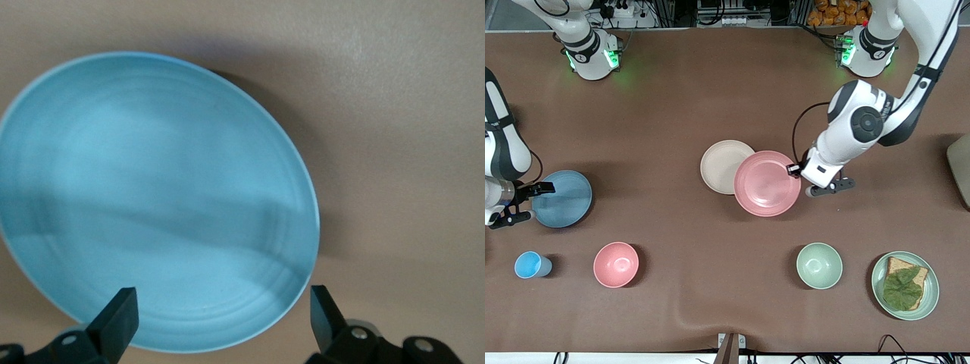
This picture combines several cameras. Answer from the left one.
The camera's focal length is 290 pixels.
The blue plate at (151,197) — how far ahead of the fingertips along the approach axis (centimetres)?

3.2 cm

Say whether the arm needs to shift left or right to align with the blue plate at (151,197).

left

